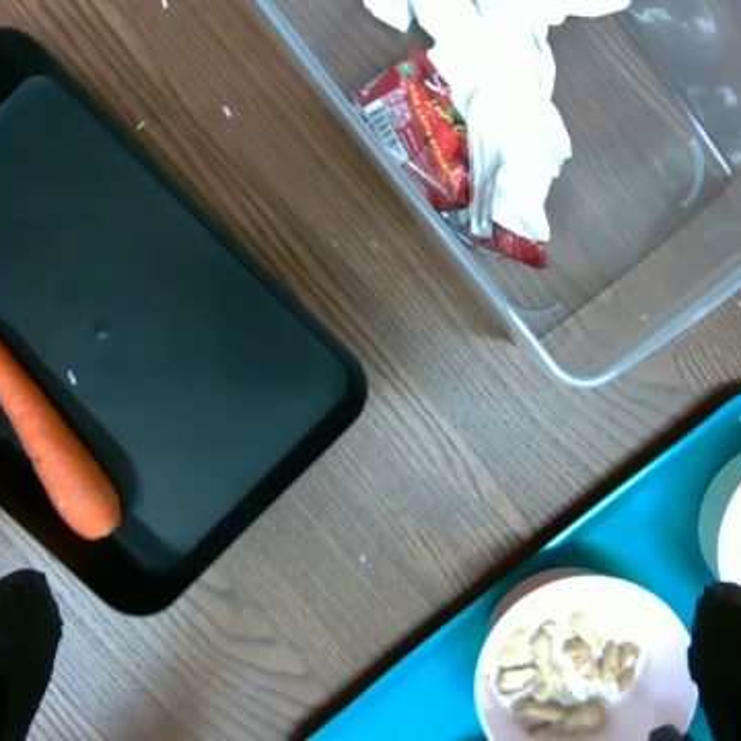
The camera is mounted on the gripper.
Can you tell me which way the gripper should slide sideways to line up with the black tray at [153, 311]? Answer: left
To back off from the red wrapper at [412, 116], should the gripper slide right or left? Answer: left
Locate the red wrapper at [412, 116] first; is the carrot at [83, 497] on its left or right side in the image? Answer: left
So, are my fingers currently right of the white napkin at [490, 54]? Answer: no
